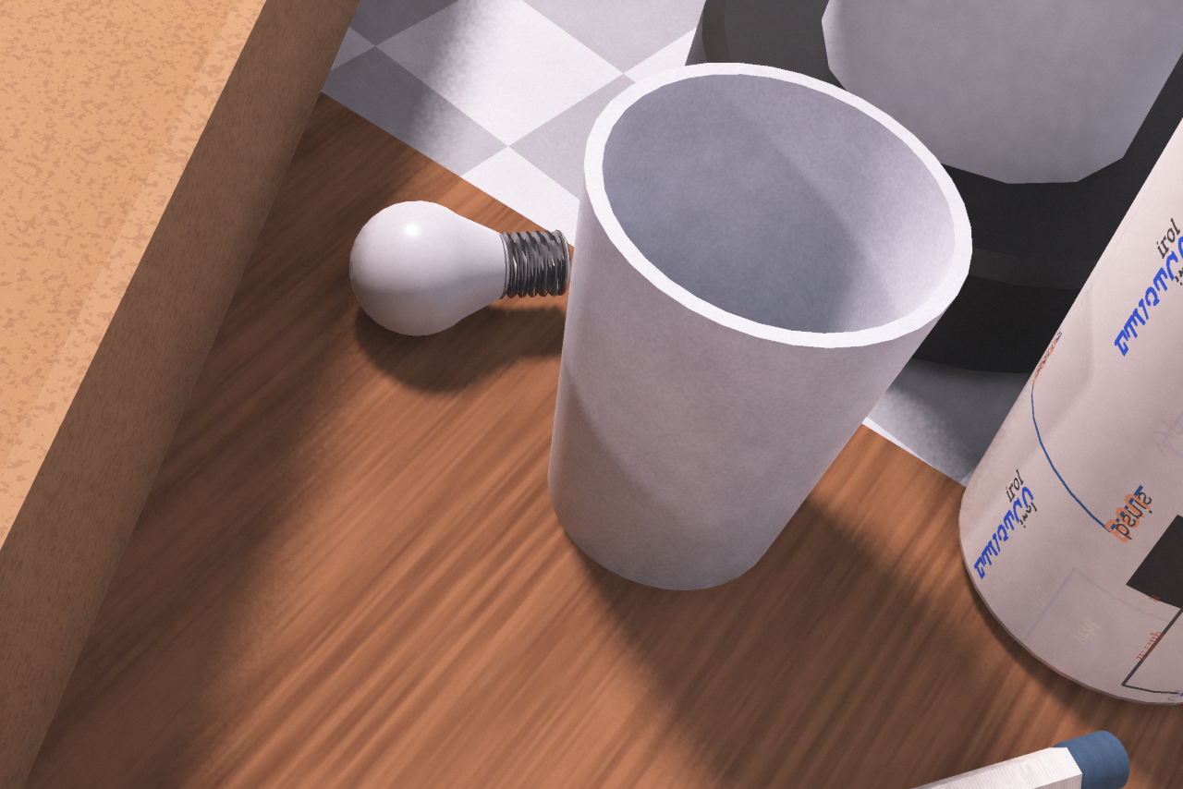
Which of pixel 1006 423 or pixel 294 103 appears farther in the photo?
pixel 294 103

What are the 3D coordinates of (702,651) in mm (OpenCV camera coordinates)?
(21, 48, 355)

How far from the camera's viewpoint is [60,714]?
32.0 cm

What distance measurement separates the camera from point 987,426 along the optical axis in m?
0.41

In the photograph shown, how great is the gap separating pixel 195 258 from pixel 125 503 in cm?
4.4

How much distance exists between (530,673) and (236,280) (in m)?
0.10

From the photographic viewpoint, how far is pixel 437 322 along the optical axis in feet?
1.24

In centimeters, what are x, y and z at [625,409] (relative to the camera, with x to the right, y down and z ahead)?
(0.6, 0.3, 32.5)

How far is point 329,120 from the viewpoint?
16.80 inches

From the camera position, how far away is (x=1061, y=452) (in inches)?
13.46

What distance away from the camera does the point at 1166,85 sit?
443 mm

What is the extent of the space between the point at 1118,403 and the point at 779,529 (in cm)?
6.8

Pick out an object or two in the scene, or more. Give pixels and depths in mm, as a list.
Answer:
- bulb (447, 267): 373 mm

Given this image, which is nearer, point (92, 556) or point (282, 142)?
point (92, 556)

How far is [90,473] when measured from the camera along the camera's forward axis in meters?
0.29

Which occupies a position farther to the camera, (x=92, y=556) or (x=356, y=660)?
(x=356, y=660)

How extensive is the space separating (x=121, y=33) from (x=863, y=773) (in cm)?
22.9

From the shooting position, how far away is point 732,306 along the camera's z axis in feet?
1.22
